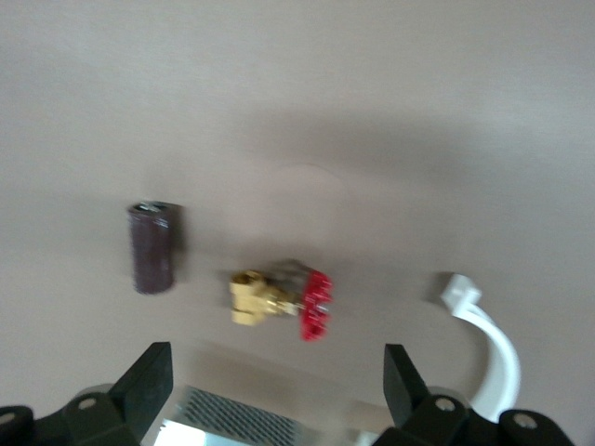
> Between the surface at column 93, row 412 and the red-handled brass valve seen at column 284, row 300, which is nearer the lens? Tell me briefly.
Closer: the surface at column 93, row 412
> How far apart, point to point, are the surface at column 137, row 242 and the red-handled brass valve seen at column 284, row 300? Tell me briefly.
~4.3 inches
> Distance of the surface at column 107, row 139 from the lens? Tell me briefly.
Looks like 9.7 inches.
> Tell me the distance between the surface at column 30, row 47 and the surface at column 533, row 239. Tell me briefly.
approx 14.9 inches
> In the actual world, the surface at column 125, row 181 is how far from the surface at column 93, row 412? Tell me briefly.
Around 7.5 inches, point to point.
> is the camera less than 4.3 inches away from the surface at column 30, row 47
Nope.
